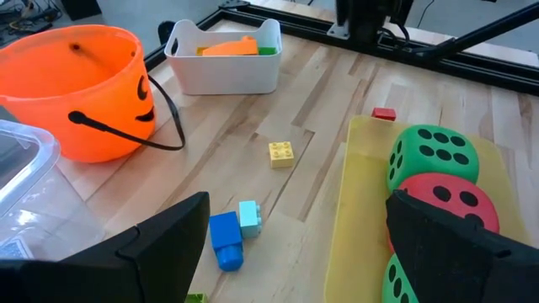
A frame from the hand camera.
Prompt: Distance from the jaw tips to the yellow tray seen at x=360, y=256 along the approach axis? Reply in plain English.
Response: Counting only the direction the gripper points, the yellow tray seen at x=360, y=256 is ahead of the jaw tips by 159 mm.

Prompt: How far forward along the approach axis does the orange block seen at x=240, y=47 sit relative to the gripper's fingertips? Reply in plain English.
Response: The orange block seen at x=240, y=47 lies ahead of the gripper tips, along the gripper axis, by 416 mm.

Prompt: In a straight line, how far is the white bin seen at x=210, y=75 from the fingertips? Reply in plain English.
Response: The Euclidean distance from the gripper fingertips to the white bin seen at x=210, y=75 is 404 mm.

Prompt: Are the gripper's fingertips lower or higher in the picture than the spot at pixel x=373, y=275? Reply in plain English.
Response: In the picture, the gripper's fingertips appear higher than the spot at pixel x=373, y=275.

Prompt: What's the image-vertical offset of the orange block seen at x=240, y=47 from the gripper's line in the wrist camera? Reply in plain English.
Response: The end-effector-frame vertical offset from the gripper line to the orange block seen at x=240, y=47 comes out to 68 mm up.

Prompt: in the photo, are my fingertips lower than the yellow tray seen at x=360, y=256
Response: No.

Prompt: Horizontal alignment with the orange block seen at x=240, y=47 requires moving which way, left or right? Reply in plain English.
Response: To grasp the orange block seen at x=240, y=47, the jaws have to slide left.

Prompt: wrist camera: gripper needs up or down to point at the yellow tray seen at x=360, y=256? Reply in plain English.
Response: To point straight at the yellow tray seen at x=360, y=256, the robot's hand shifts in its camera picture down.

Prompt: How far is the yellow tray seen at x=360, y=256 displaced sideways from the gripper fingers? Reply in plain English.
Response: Measured sideways from the fingers, the position of the yellow tray seen at x=360, y=256 is 91 mm right.

